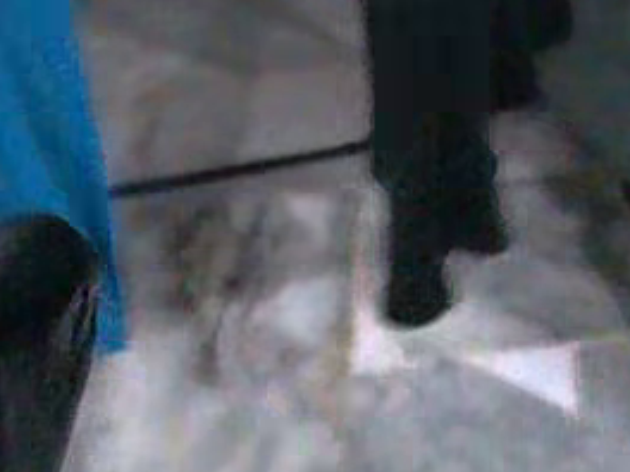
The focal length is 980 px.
the surface at column 569, row 234 depth from viewpoint (centimeters)	115
farther-by the surface at column 1, row 158 vs the surface at column 17, row 439 (centimeters)	60
closer to camera (the surface at column 53, row 239 vs the surface at column 461, row 296)	surface at column 53, row 239
the surface at column 256, row 296 camera distance (centimeters)	108
